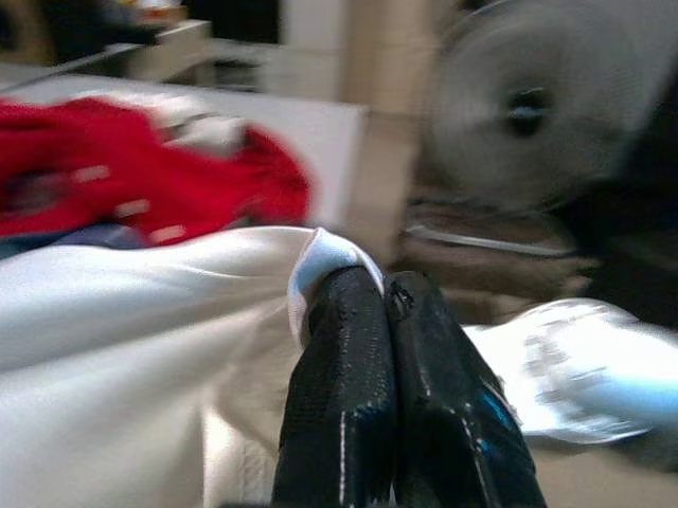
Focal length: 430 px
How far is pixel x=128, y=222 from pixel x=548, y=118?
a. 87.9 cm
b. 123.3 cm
a
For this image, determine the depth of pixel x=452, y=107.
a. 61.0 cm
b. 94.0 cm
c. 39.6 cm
b
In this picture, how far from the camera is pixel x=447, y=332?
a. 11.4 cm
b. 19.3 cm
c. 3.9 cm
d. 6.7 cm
d
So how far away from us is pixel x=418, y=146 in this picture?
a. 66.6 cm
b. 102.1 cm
b
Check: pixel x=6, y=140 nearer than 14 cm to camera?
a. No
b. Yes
a
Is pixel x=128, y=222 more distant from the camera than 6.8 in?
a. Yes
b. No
a
